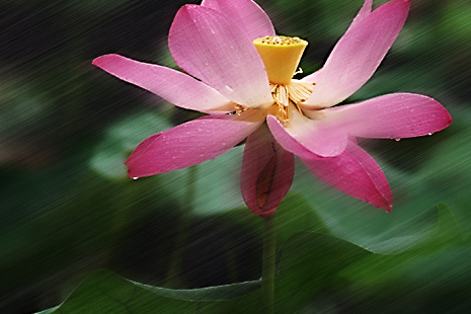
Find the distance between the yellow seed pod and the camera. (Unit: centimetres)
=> about 70.1 centimetres
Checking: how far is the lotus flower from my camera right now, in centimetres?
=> about 69.6 centimetres
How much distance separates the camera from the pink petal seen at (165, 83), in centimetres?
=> about 67.9 centimetres
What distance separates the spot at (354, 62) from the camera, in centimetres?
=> about 67.2 centimetres
